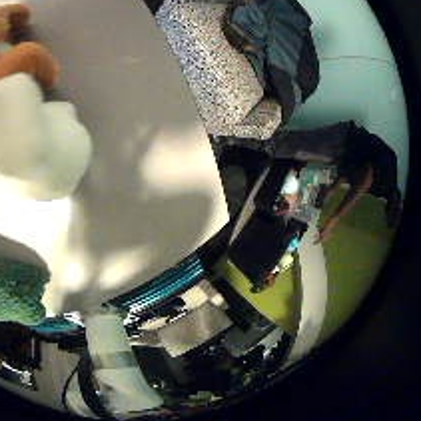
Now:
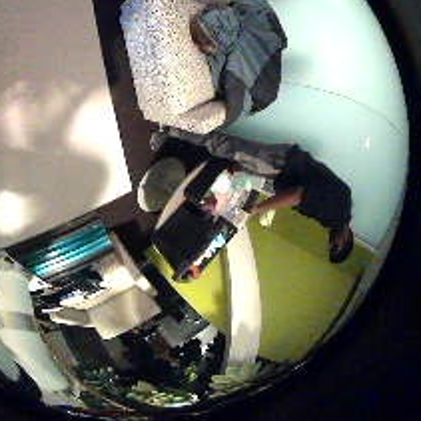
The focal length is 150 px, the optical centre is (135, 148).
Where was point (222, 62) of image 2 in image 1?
[262, 58]
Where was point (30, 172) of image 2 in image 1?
[144, 229]
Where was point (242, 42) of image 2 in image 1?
[274, 32]
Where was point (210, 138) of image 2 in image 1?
[271, 140]
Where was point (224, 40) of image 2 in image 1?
[258, 36]
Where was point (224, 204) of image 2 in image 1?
[296, 205]
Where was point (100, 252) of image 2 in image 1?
[193, 281]
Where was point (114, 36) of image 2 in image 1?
hidden
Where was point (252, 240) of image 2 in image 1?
[320, 235]
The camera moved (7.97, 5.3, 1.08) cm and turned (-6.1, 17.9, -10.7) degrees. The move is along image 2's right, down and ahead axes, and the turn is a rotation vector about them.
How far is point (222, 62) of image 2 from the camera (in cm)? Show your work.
Same point in image 1: (262, 58)
Lens distortion: too large to triangulate
Depth ≈ 72.0 cm
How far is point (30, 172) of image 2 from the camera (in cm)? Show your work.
Same point in image 1: (144, 229)
Lens distortion: too large to triangulate
Depth ≈ 18.4 cm
